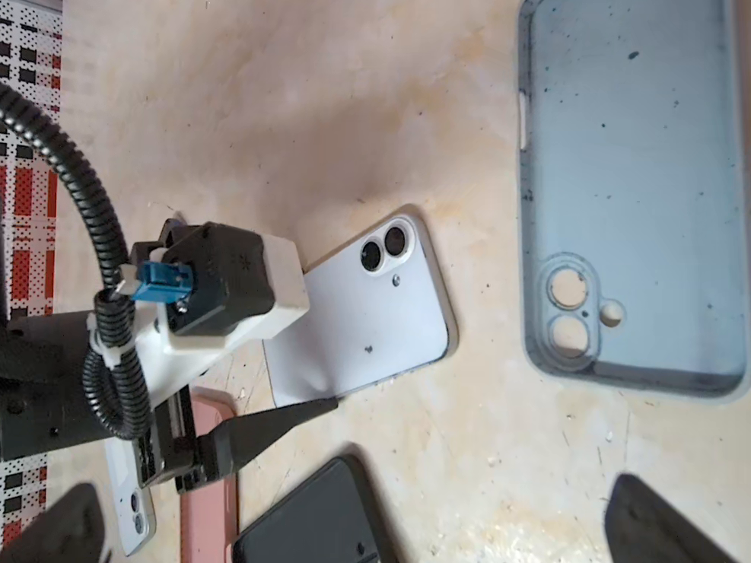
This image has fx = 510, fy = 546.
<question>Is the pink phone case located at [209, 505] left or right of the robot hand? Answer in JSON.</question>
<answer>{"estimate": "left"}</answer>
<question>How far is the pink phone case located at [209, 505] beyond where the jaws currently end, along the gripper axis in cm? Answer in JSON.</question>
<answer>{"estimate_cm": 19.8}</answer>
